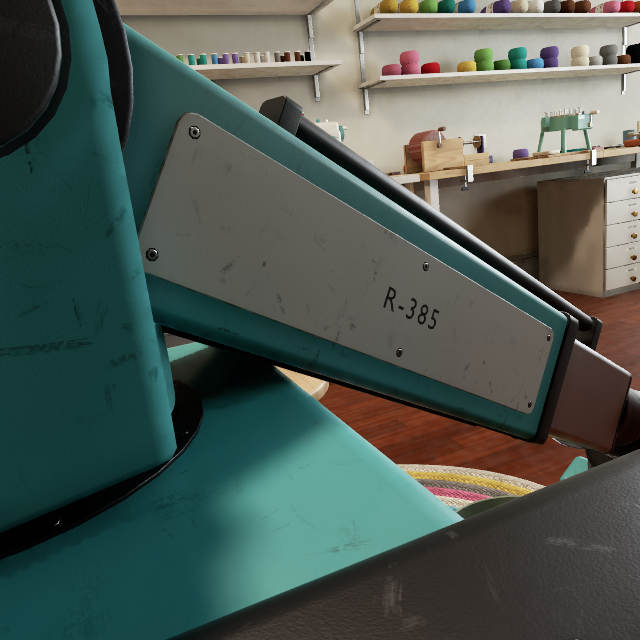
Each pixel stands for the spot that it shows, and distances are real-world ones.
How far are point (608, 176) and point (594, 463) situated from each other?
2968mm

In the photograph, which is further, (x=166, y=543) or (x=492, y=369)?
(x=492, y=369)

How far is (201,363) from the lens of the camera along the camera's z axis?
11.65 inches

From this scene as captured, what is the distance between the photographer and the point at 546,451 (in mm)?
1657

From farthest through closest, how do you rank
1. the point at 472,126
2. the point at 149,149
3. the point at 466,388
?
the point at 472,126 → the point at 466,388 → the point at 149,149

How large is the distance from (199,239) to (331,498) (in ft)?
0.349

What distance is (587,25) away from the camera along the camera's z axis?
349.6cm

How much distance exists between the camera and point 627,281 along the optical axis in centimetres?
326.1

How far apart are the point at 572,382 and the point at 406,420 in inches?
61.44

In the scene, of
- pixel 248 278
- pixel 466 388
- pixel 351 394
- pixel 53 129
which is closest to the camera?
pixel 53 129

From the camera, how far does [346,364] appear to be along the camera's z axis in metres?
0.272

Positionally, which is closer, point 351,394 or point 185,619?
point 185,619

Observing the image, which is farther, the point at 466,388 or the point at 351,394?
the point at 351,394

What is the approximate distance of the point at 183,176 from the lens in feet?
0.676

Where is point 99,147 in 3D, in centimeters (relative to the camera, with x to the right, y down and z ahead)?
(-5.6, -4.4, 14.6)

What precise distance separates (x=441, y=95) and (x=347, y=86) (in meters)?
0.592

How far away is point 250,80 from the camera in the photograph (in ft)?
9.183

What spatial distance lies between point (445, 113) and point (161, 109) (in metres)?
3.353

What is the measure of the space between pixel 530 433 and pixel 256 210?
0.872ft

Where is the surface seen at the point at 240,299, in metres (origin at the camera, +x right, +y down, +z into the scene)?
(-0.032, -0.008, 0.228)

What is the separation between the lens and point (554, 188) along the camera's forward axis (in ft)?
11.106

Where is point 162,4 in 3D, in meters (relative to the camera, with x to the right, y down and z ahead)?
(-0.670, -1.342, 2.441)

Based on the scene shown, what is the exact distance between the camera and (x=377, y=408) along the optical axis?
2.093 m
